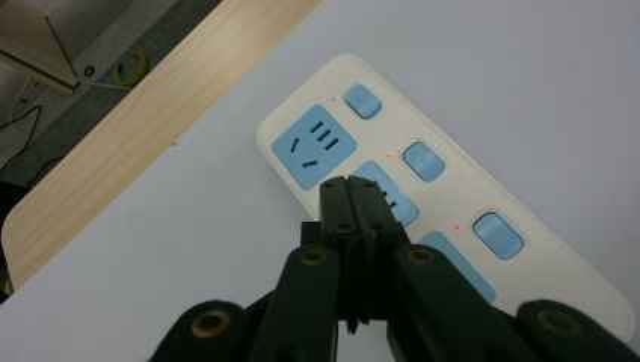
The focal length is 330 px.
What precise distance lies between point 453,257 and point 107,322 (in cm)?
21.7

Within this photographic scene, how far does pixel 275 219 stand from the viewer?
0.193 meters

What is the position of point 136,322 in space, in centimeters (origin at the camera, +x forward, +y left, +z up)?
(20.5, 11.6, -8.9)

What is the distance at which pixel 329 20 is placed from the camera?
217mm

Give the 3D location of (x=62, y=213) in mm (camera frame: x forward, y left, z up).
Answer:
(281, 222, -28)

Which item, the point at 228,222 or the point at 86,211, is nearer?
the point at 228,222

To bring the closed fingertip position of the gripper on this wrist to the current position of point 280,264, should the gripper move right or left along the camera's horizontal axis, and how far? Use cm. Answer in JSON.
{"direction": "left", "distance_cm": 3.2}

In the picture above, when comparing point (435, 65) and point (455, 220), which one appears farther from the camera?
point (435, 65)

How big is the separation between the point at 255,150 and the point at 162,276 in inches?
3.95

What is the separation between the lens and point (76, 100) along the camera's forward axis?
54.77 inches

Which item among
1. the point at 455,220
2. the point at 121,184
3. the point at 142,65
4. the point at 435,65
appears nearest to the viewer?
the point at 455,220

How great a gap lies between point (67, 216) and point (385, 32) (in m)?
0.295

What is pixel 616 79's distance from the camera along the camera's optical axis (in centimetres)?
15.6

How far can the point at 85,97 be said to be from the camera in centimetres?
137.6

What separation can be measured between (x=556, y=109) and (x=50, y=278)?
0.338m

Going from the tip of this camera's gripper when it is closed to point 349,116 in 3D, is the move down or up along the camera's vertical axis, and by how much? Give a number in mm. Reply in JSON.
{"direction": "up", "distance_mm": 39}

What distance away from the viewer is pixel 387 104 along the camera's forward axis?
157 mm

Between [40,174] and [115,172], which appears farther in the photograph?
[40,174]

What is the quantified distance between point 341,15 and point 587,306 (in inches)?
7.87

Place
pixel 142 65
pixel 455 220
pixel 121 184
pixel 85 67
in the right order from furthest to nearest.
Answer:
pixel 85 67 > pixel 142 65 > pixel 121 184 > pixel 455 220

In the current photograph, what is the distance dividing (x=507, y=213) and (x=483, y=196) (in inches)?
0.43

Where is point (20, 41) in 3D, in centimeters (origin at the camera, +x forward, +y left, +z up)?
(129.6, 119.1, 55.7)

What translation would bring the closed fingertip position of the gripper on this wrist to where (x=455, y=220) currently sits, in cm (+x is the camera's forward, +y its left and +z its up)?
(2.1, -4.6, -0.9)

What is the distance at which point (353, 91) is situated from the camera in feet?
0.538

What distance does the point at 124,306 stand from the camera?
21.1cm

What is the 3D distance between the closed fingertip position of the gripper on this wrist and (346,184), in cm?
0.9

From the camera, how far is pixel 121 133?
282 mm
